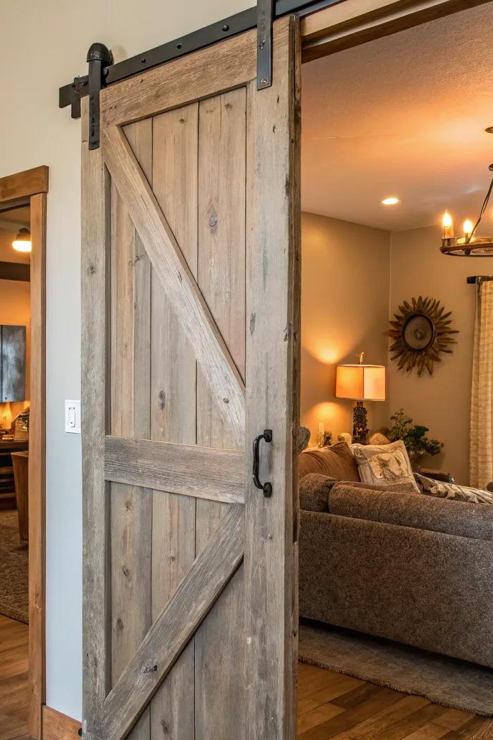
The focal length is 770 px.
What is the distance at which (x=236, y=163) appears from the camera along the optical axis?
7.07 feet

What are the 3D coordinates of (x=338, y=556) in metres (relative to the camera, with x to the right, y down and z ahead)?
(0.47, 0.96, 3.97)

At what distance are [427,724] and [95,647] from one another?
4.64 feet

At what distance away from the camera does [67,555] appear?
2743 millimetres

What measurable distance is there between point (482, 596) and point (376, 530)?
59cm

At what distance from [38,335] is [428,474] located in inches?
184

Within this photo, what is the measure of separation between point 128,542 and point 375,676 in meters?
1.66

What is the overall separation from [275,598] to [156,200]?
4.02ft

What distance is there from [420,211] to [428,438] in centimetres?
216

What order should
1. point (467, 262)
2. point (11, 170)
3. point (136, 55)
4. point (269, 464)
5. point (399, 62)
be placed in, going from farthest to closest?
point (467, 262) > point (399, 62) > point (11, 170) > point (136, 55) > point (269, 464)

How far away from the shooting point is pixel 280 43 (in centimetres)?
203

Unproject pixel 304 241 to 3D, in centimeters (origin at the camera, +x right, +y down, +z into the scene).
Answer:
(49, -109, 663)

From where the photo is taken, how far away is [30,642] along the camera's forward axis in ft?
9.44

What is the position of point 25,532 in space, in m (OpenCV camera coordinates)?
(-1.72, 1.27, 5.90)

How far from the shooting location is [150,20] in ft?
8.14

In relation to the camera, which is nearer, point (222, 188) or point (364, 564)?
point (222, 188)

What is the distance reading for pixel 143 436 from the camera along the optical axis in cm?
239

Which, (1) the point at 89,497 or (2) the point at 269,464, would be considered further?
(1) the point at 89,497

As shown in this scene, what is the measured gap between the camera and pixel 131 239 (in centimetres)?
244

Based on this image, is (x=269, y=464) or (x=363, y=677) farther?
(x=363, y=677)

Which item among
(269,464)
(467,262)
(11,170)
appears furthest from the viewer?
(467,262)

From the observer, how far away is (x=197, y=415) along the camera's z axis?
2240 millimetres

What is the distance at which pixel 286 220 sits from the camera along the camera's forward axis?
2.00 m
